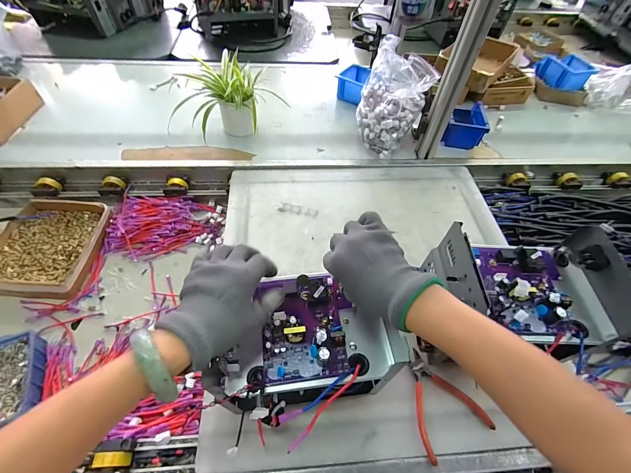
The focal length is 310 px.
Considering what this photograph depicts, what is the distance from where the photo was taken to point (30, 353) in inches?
20.67

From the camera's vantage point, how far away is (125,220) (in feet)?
2.35

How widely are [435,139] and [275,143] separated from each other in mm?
403

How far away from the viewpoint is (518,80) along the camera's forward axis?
3.163 ft

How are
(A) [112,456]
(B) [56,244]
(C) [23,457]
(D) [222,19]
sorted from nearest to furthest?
(C) [23,457] < (A) [112,456] < (B) [56,244] < (D) [222,19]

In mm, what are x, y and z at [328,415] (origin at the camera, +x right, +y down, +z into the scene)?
(19, 259, 451)

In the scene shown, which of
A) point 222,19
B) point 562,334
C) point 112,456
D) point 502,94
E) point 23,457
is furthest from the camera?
point 222,19

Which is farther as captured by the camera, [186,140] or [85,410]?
[186,140]

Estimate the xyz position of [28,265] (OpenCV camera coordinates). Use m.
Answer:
(-0.594, 0.061, 0.645)

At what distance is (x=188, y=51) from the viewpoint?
44.96 inches

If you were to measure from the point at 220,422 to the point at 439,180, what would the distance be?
26.72 inches

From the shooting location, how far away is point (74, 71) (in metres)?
1.25

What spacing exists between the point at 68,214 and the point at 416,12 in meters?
0.83

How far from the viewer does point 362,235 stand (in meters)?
0.35

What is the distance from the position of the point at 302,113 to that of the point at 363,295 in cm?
71.5

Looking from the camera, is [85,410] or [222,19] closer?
[85,410]

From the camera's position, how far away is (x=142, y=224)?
2.336ft

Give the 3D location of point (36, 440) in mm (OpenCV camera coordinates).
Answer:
(-201, 147, 225)

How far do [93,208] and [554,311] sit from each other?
895mm

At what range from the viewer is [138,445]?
1.522ft

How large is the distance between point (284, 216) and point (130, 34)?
1048 mm

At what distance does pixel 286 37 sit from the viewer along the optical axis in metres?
1.19

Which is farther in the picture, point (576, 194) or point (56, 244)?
point (576, 194)
